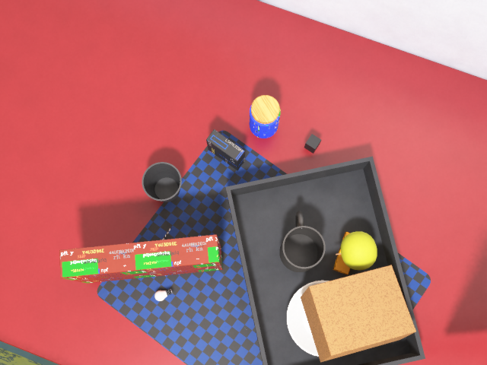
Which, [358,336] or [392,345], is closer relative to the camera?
[358,336]

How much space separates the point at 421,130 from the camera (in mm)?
1363

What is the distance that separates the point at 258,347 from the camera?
1273 mm

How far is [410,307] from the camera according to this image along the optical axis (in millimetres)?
1215

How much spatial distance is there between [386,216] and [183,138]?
454 millimetres

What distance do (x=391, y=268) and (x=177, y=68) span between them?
0.621 metres

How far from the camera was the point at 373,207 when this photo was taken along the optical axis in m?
1.326

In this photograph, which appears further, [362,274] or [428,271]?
[428,271]

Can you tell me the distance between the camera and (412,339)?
123.3 centimetres

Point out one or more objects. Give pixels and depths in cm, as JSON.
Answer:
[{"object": "mug", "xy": [302, 247], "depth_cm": 130.6}, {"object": "block", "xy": [312, 143], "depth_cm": 132.0}]

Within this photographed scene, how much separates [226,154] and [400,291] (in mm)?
425

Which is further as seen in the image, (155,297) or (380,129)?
(380,129)

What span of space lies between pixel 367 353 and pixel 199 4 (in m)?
0.829

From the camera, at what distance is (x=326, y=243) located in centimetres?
131.1

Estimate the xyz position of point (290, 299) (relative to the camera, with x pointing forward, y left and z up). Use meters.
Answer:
(1.289, -0.095, -0.236)

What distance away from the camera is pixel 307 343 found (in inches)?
49.50

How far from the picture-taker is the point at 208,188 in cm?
133.8

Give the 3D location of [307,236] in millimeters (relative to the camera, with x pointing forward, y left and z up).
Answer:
(1311, -131, -110)
